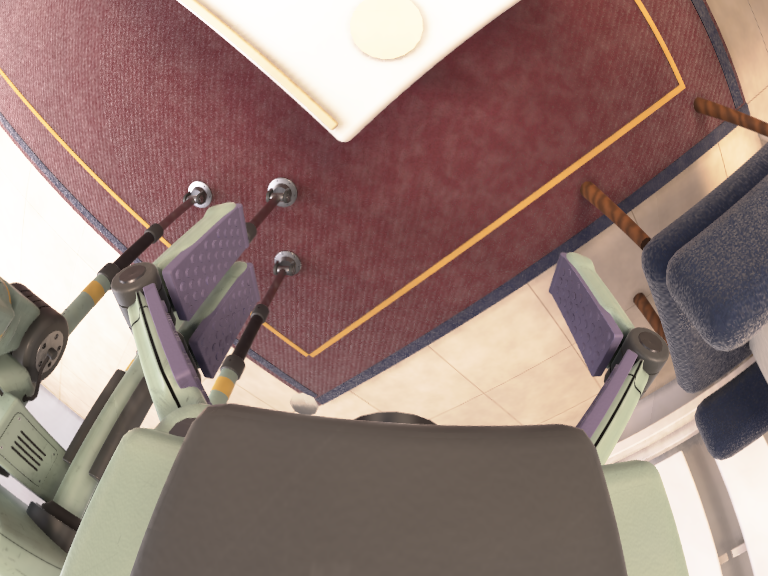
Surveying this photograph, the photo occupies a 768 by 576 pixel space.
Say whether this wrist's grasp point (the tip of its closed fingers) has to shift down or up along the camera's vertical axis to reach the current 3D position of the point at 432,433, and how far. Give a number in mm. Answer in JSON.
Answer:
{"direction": "down", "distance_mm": 20}

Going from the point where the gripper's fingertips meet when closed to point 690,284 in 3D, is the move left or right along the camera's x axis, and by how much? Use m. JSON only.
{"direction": "right", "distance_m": 0.479}

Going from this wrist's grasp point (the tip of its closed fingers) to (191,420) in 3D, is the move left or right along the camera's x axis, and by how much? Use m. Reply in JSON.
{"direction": "left", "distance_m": 0.037}

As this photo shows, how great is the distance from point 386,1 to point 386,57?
0.084 meters

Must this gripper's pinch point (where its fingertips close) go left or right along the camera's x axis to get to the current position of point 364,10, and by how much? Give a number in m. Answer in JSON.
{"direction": "left", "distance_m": 0.034}

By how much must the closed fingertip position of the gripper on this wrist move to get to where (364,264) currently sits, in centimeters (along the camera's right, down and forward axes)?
(-7.0, -6.5, 100.5)

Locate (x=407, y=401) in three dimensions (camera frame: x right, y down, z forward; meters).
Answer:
(0.108, 0.521, 1.565)

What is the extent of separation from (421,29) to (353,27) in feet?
0.305

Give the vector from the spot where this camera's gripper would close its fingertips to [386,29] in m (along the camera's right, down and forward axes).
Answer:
(-0.004, -0.341, 0.260)

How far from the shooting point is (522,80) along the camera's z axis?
0.766m

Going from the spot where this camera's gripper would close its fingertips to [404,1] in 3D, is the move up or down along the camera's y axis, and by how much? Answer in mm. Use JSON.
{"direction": "up", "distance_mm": 375}

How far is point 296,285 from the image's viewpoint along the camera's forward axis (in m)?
1.207

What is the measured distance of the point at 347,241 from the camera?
1.092m

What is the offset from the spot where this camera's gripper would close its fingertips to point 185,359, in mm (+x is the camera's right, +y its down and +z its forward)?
(-45, 24, -73)

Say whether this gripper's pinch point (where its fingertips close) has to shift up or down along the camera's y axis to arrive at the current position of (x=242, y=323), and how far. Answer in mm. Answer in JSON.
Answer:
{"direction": "down", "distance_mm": 24}

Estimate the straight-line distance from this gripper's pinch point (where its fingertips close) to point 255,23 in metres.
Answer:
0.497

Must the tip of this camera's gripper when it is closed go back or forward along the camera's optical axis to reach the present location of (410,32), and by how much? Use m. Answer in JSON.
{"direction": "forward", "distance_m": 0.260}

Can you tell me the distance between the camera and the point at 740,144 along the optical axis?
723 mm

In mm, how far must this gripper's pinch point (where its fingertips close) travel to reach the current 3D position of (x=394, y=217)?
923
